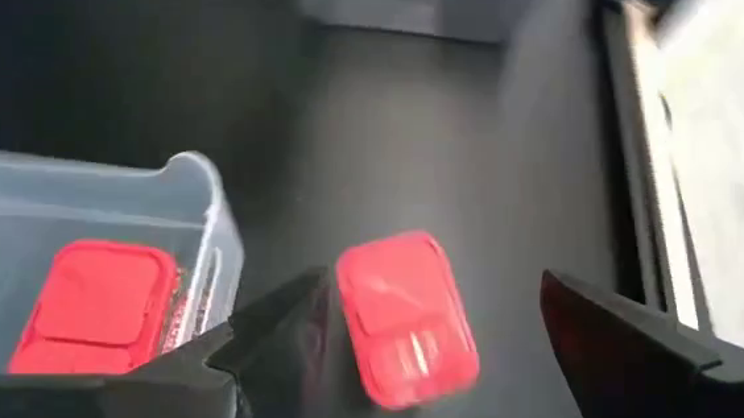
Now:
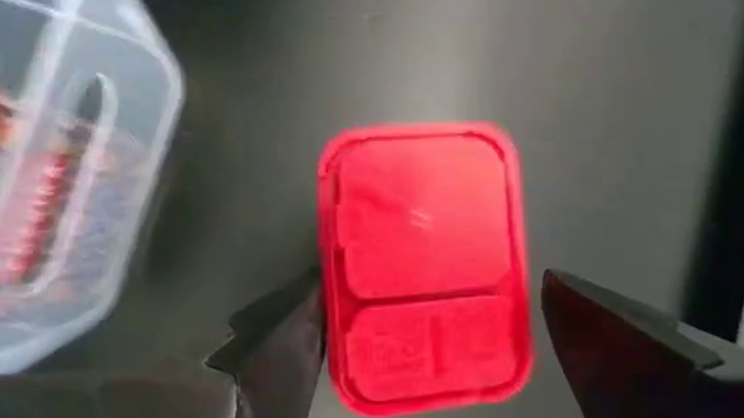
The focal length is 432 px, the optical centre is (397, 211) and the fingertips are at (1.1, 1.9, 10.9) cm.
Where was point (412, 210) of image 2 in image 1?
[391, 285]
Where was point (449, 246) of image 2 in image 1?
[413, 300]
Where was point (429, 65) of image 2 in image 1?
[397, 209]
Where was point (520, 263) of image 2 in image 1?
[453, 302]
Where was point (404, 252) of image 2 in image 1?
[389, 307]
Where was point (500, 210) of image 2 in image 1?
[440, 278]
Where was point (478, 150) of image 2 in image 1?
[421, 249]
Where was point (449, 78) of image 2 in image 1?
[411, 215]
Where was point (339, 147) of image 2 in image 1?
[345, 259]
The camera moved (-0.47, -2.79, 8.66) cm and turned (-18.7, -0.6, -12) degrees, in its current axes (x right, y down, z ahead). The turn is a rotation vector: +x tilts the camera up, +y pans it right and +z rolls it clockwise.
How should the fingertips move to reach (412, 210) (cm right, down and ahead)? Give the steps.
Match in image 1: (391, 285)
Lens distortion: small
Without the rotation = (391, 285) rotated by (18.7, 0.6, 12) degrees = (395, 141)
Shift in y = 141 - 210 = -69 px
Pixels from centre = 141 - 211 = -70 px
Depth = (focal length * move down - pixels from centre * move ahead) / shift = (432 * (-2.79) - (-70) * 8.66) / (-69) = (-1205.28 - (-606.2)) / (-69) = -599.08 / (-69) = 8.7 cm
Right of the camera = (x - centre x) * depth / focal length = (412 - 397) * 8.7 / 432 = 0.3 cm
Down from the camera = (y - centre y) * depth / focal length = (210 - 211) * 8.7 / 432 = 0.0 cm
Offset = (right, down, depth) - fingertips = (0.3, 0.0, 8.7) - (1.1, 1.9, 10.9) = (-0.8, -1.9, -2.2) cm
Would the fingertips close on that exact spot? no
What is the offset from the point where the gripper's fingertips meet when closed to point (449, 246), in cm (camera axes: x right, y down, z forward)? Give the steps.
Match in image 1: (413, 300)
Lens distortion: small
Without the rotation = (413, 300) rotated by (18.7, 0.6, 12) degrees = (413, 160)
Shift in y = 160 - 246 = -86 px
Pixels from centre = 160 - 211 = -51 px
Depth = (focal length * move down - pixels from centre * move ahead) / shift = (432 * (-2.79) - (-51) * 8.66) / (-86) = (-1205.28 - (-441.66)) / (-86) = -763.62 / (-86) = 8.9 cm
Right of the camera = (x - centre x) * depth / focal length = (449 - 397) * 8.9 / 432 = 1.1 cm
Down from the camera = (y - centre y) * depth / focal length = (246 - 211) * 8.9 / 432 = 0.7 cm
Offset = (right, down, depth) - fingertips = (1.1, 0.7, 8.9) - (1.1, 1.9, 10.9) = (0.0, -1.2, -2.0) cm
Would the fingertips close on that exact spot? maybe
